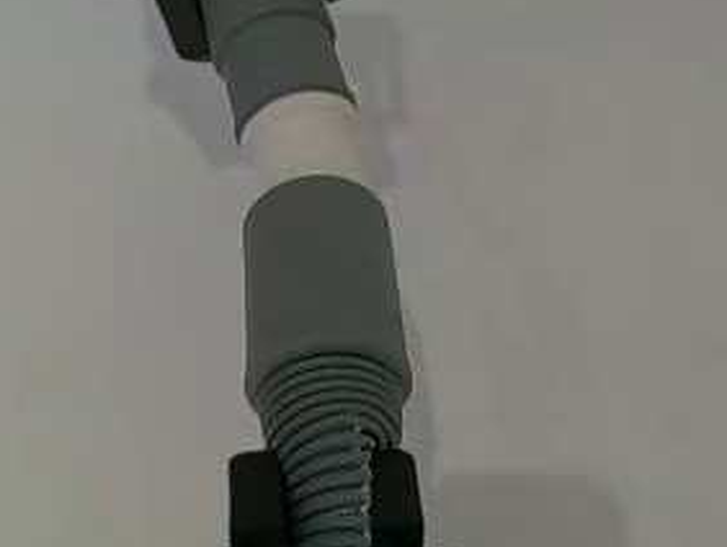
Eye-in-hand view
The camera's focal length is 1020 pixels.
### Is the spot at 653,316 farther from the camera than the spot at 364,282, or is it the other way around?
spot at 653,316

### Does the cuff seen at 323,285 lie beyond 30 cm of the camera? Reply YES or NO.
NO.

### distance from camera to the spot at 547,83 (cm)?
37.7

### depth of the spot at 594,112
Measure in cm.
36.7

